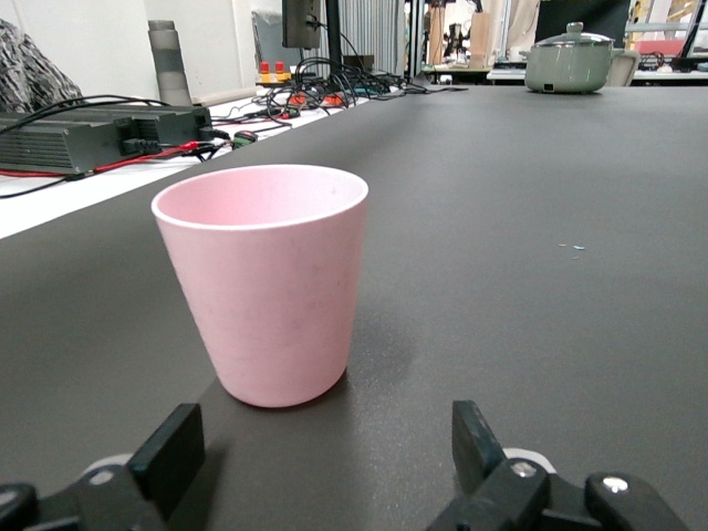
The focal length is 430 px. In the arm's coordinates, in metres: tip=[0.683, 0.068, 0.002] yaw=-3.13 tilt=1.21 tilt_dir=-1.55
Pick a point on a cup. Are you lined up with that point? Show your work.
Cup: at (266, 282)
Spot straight below the gripper: (330, 432)
Offset right in the image ≈ -0.016 m
Offset up in the image ≈ -0.001 m
Image right, in the arm's axes = (cos(yaw), sin(yaw)) = (cos(-3.13), sin(-3.13)) = (-1.000, -0.012)
Image up, in the arm's axes = (-sin(yaw), cos(yaw)) = (0.012, -1.000)
Move = offset right × image right + offset up × image up = -0.016 × (-1.000, -0.012) + (-0.001) × (0.012, -1.000) = (0.016, 0.001) m
Target = tip + move = (0.683, 0.068) + (0.016, 0.001) = (0.699, 0.069) m
Distance to move = √(0.016² + 0.001²) = 0.016 m
Lined up (within 0.02 m)? 0.016 < 0.02, so yes
